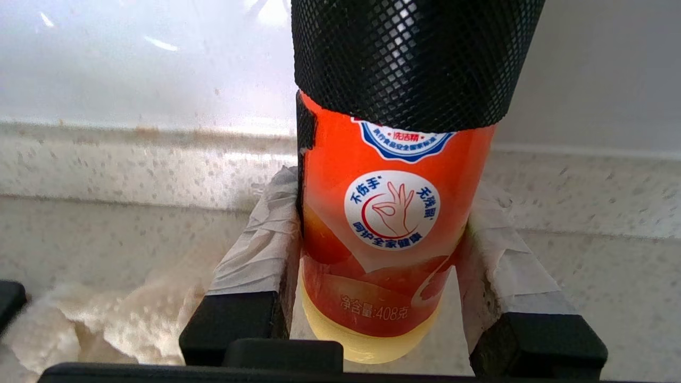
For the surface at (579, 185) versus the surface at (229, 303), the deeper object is the surface at (579, 185).
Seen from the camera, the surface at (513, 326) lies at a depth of 0.08 metres.
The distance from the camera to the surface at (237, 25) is 0.14 metres.
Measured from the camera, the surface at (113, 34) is 0.15 metres away.
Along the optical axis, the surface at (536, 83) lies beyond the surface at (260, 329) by 0.08 metres.
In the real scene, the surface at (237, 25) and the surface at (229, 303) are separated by 0.11 metres, point to point.
